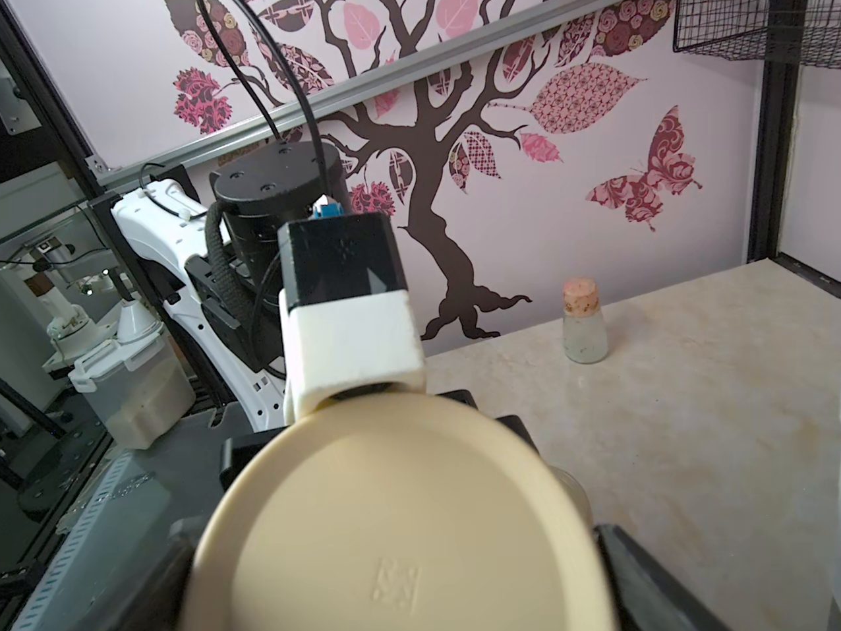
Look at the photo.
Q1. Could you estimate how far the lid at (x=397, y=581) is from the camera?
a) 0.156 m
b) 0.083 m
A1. b) 0.083 m

